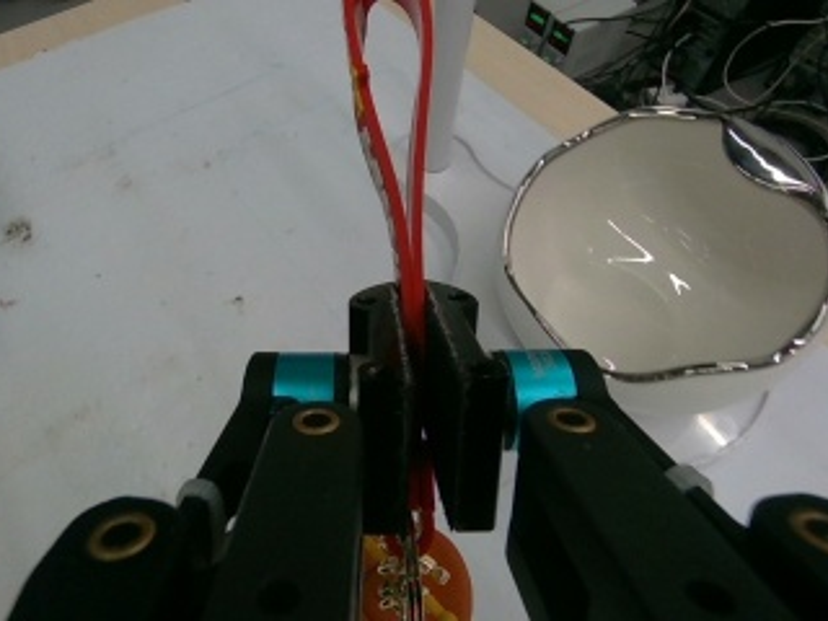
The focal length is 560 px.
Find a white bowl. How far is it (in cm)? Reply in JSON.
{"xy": [674, 254], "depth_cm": 27.8}
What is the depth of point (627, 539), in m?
0.053
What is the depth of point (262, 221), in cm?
35.0
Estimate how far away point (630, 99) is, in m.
1.314
